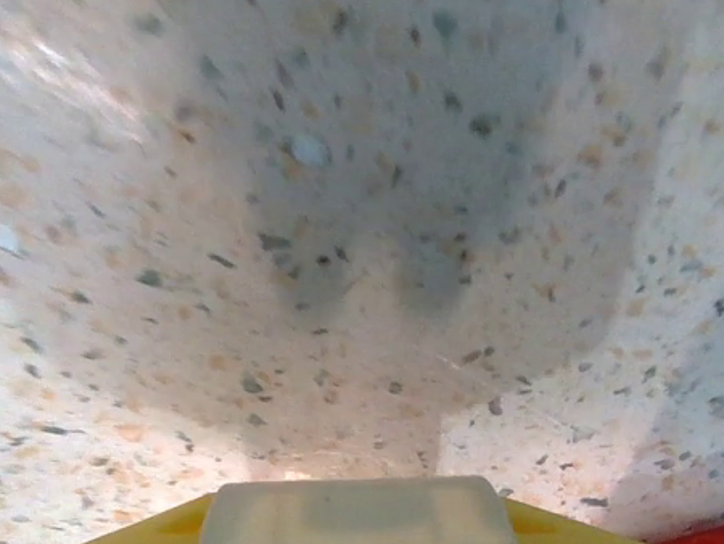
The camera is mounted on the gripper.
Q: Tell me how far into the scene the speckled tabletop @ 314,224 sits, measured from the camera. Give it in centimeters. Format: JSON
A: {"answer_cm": 8.1}
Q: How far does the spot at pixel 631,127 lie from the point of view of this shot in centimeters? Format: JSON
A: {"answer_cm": 7.6}
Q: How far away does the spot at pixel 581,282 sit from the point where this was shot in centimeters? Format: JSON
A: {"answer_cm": 8.8}
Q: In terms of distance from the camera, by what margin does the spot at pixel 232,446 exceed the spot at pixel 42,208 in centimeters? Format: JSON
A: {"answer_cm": 2.5}
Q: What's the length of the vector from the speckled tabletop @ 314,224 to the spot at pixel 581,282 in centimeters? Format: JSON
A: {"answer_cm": 3.8}
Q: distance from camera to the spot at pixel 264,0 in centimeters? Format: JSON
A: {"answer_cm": 6.7}
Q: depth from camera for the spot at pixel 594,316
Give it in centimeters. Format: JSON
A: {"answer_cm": 9.2}
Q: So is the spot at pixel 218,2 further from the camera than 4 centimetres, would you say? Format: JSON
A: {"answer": true}
